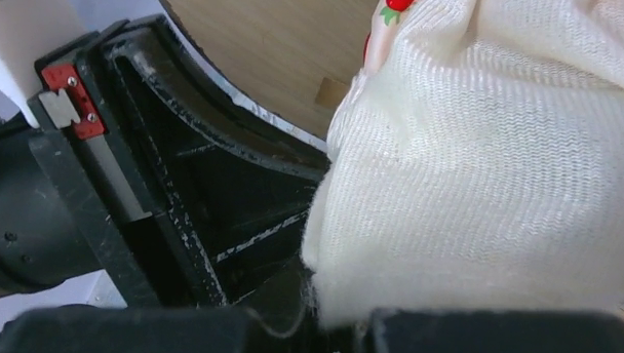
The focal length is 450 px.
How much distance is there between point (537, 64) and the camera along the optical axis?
0.081 m

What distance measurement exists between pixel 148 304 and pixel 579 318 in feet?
0.448

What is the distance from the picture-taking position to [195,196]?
0.497ft

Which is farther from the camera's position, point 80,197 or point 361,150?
point 80,197

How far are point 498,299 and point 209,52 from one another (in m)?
0.131

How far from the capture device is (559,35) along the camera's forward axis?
7.8 cm

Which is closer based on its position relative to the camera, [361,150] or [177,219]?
[361,150]

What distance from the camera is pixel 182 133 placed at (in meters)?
0.140

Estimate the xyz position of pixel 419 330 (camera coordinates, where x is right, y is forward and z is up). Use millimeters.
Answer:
(8, 32, -11)

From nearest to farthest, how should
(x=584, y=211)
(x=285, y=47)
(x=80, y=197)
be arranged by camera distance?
(x=584, y=211)
(x=80, y=197)
(x=285, y=47)

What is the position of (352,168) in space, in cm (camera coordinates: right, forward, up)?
(0.8, 8.5, 0.1)

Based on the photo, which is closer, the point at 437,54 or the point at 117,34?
the point at 437,54

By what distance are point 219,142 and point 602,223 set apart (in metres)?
0.105

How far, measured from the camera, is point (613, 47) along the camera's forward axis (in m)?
0.073

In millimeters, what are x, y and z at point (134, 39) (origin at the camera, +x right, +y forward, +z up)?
(-49, 125, 38)

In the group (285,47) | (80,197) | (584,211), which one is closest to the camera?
(584,211)

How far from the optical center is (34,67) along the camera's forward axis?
120 millimetres

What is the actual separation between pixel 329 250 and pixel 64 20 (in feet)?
0.371

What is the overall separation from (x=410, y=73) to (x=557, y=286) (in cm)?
4.7

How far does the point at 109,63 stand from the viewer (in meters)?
0.122

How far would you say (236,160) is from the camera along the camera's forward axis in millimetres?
151

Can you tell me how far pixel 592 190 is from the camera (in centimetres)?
7.1

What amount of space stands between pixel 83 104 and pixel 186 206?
0.144ft
